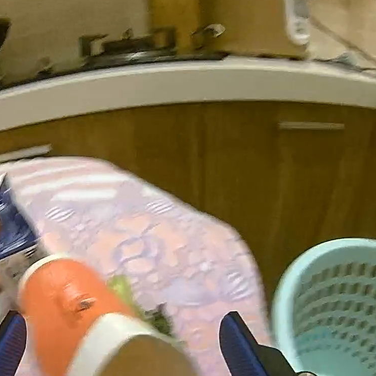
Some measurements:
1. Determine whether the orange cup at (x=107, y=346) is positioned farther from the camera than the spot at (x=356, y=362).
No.
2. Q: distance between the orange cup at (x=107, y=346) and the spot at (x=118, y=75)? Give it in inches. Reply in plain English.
The orange cup at (x=107, y=346) and the spot at (x=118, y=75) sit about 14.9 inches from each other.
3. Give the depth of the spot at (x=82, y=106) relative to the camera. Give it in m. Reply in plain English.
From the lens, the spot at (x=82, y=106) is about 0.401 meters away.
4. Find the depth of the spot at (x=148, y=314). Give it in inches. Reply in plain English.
From where the picture was taken, the spot at (x=148, y=314) is about 7.3 inches away.
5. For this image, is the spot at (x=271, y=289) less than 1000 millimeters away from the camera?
Yes.
